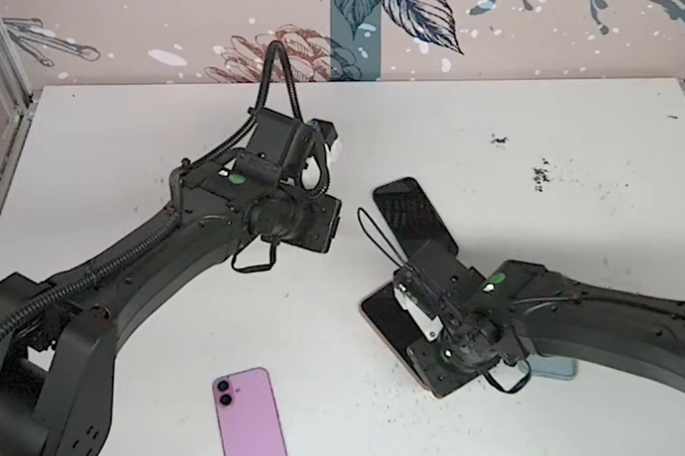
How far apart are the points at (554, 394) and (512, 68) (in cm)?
57.3
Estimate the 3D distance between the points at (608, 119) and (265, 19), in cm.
59.5
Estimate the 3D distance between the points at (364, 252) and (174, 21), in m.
0.562
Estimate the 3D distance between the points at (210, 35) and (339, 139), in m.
0.445
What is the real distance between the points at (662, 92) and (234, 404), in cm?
87.1
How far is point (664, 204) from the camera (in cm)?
108.5
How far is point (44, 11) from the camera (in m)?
1.157
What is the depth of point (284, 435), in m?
0.867
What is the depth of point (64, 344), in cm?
46.9
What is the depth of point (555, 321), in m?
0.609
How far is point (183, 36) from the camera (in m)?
1.198
